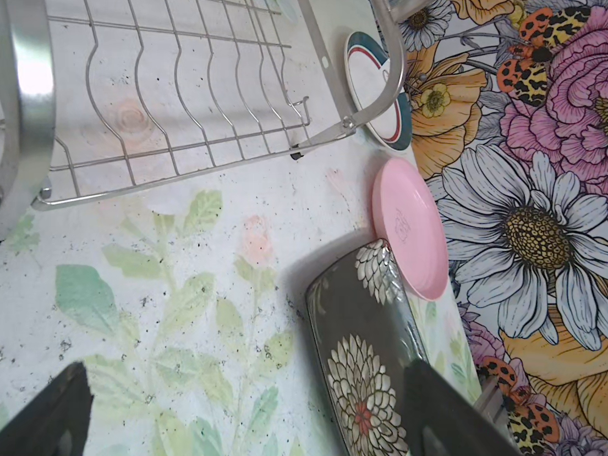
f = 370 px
Please estimate the fingertips' distance from the rack at 162,56.
1) 13.6 cm 2) 29.5 cm
Answer: 2
